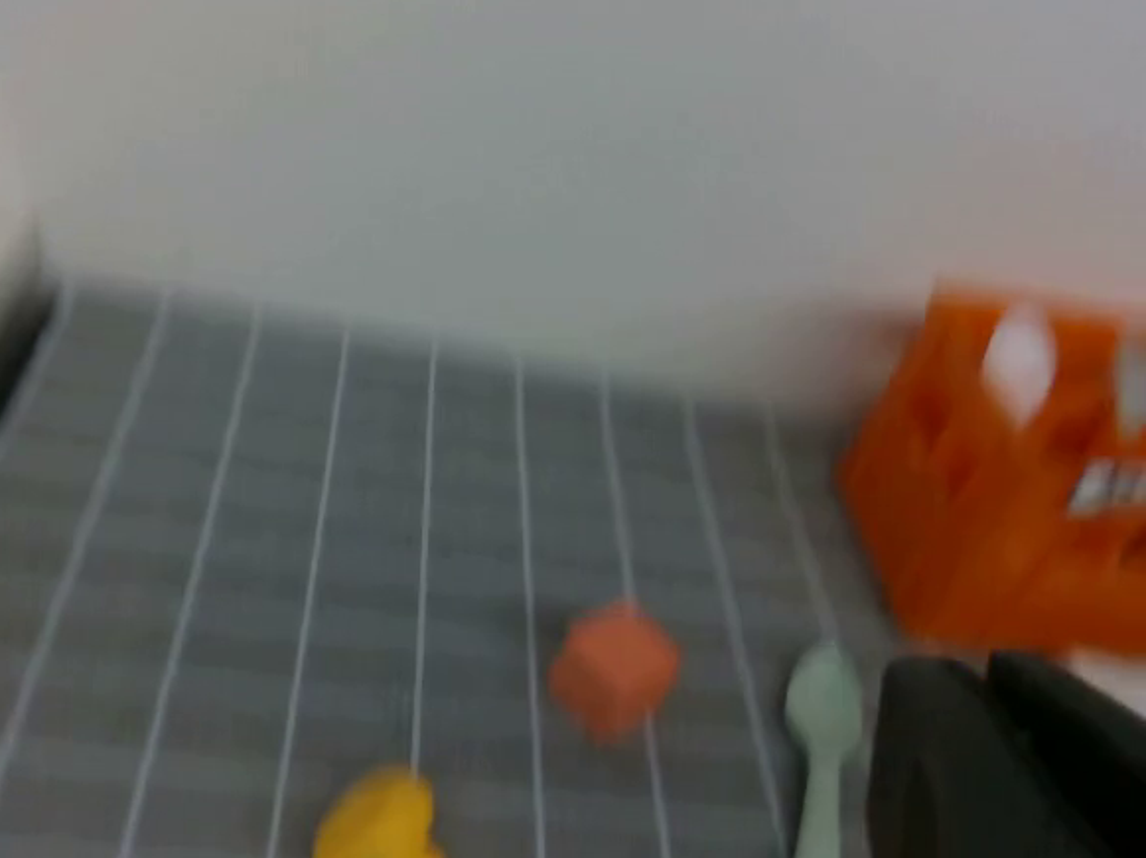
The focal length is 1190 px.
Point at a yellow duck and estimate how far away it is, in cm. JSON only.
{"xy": [377, 849], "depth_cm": 40.2}
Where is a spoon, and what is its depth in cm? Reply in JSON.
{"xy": [823, 691], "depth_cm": 56.0}
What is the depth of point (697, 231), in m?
0.668
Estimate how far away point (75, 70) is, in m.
0.617
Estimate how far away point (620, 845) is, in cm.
47.0
